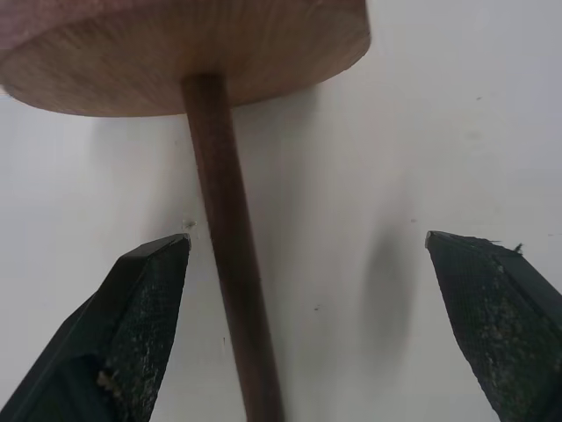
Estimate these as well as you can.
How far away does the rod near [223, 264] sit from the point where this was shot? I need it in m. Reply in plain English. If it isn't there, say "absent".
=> That's 0.091 m.
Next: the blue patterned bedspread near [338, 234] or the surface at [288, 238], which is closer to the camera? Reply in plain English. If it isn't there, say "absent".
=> absent
